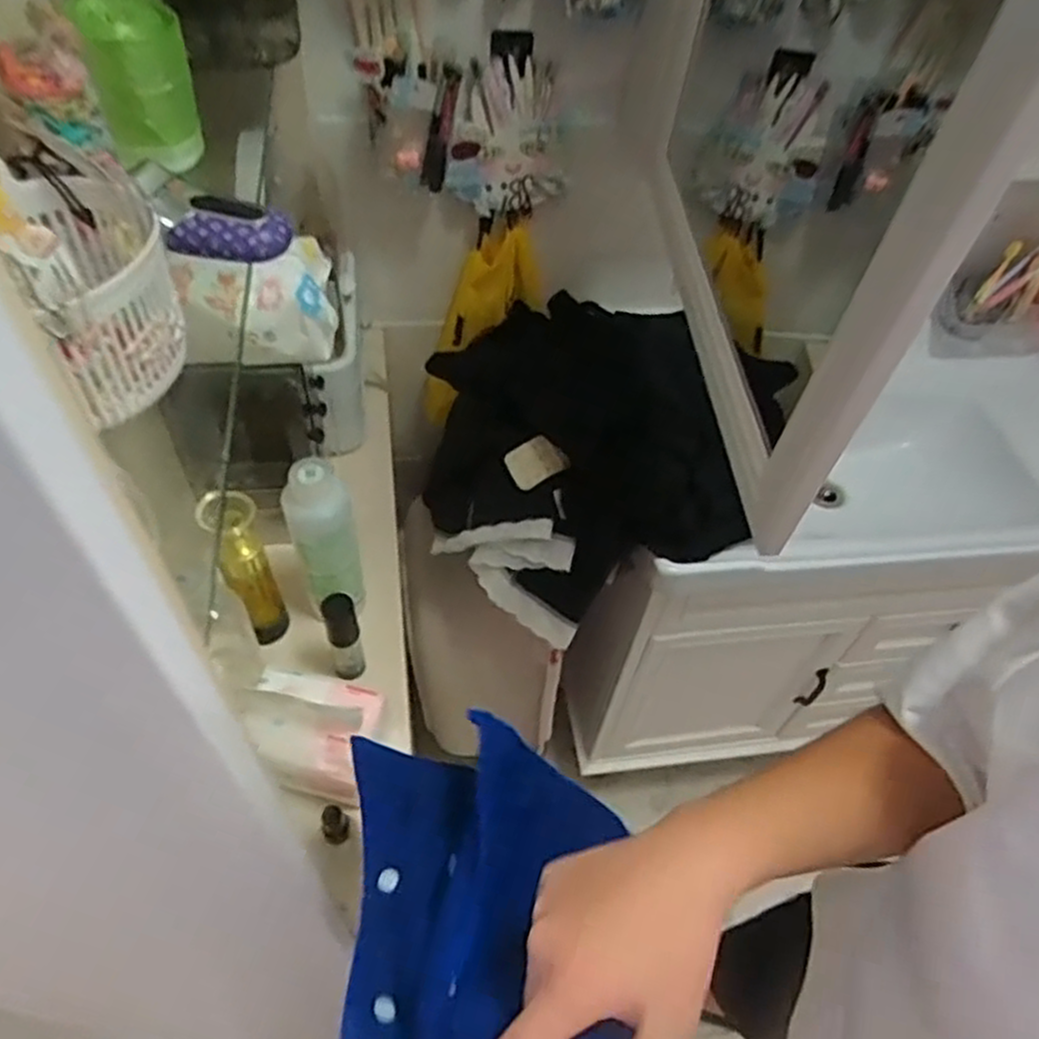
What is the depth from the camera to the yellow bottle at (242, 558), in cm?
73.1
